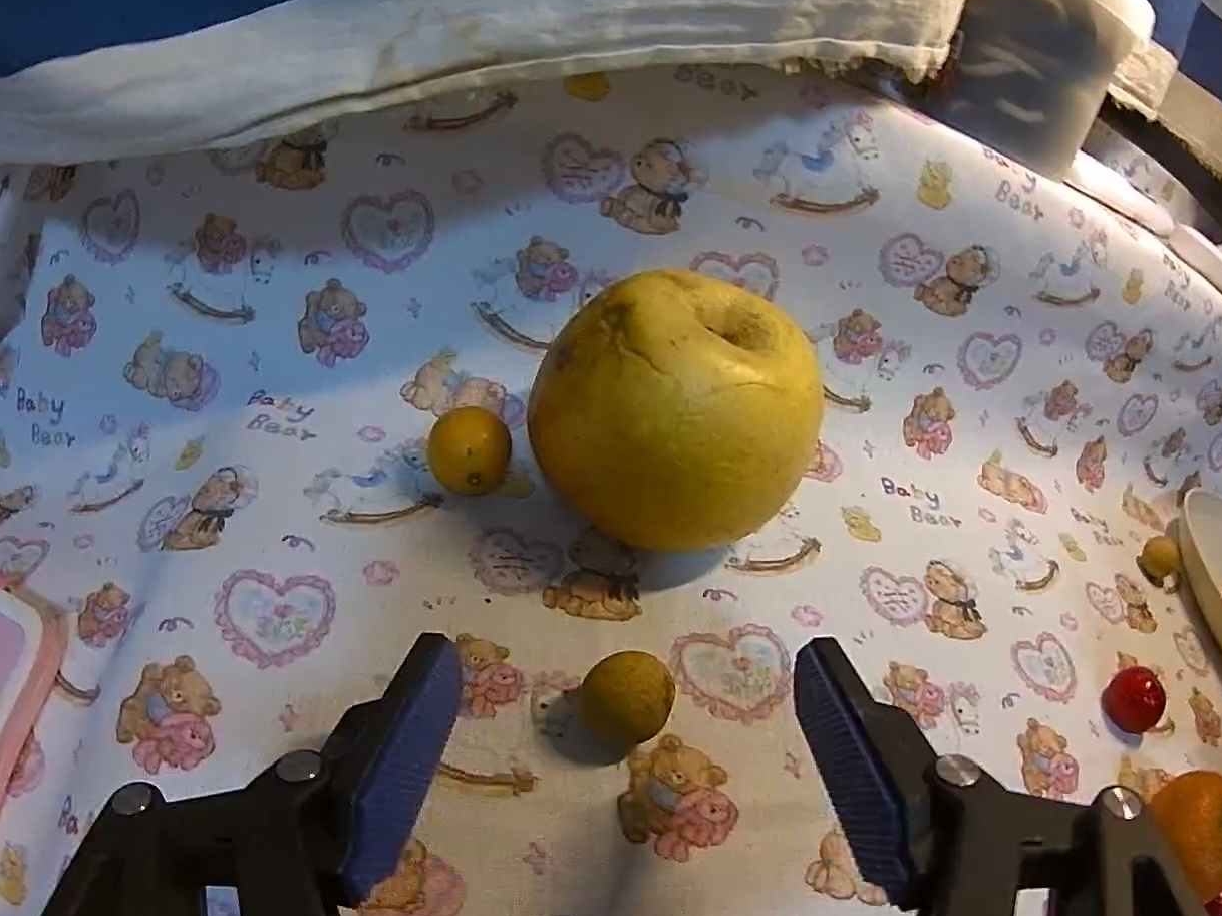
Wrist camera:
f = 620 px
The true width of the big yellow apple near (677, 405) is 8.1 centimeters.
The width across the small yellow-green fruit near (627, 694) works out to 2.2 centimeters.
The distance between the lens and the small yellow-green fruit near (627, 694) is 13.7 centimeters.
